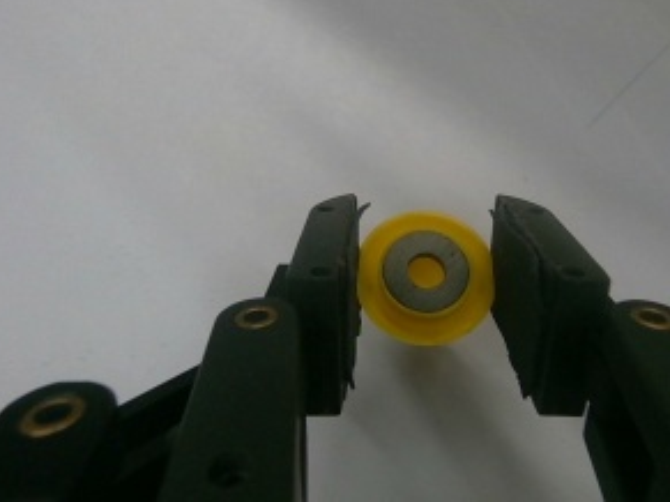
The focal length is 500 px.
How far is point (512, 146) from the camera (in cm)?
15.7
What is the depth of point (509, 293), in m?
0.09
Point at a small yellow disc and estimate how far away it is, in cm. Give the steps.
Pixel: (424, 284)
Endpoints: (425, 213), (425, 344)
Apparent span = 344 - 213 = 131 px
Physical span ≈ 2.3 cm
Depth = focal length · physical span / apparent span = 500 · 2.3 / 131 = 8.8 cm
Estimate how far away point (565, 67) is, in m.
0.17
